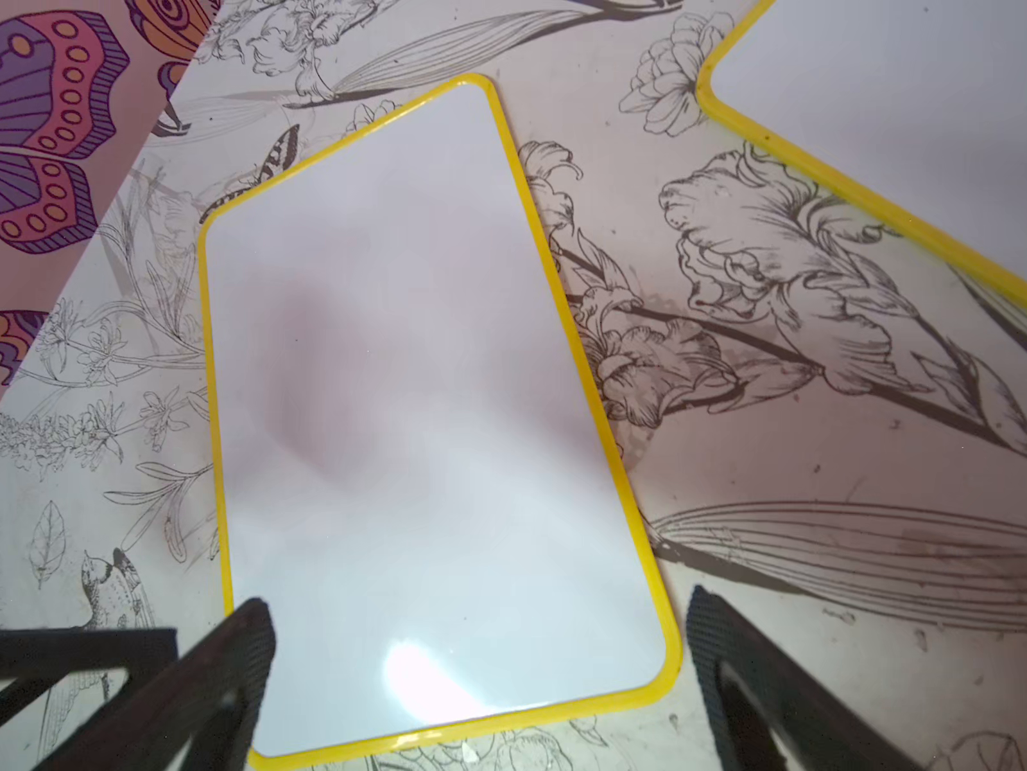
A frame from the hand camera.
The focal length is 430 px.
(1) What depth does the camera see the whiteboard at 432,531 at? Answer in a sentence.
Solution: That's 20.6 cm.
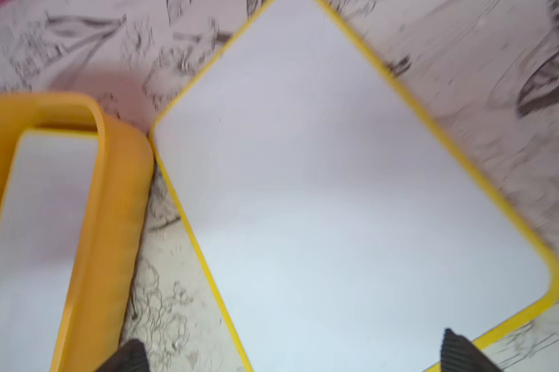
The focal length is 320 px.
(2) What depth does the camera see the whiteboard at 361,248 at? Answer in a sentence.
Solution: That's 23.1 cm.
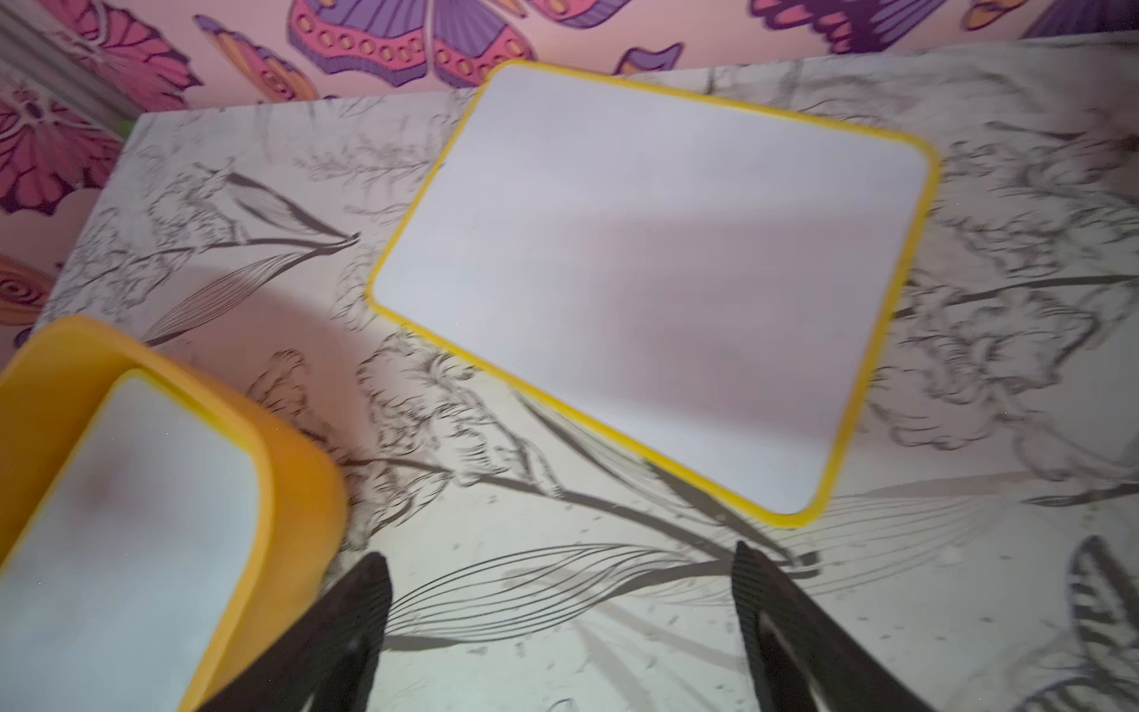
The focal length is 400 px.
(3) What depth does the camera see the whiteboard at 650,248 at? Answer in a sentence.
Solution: That's 24.5 cm.
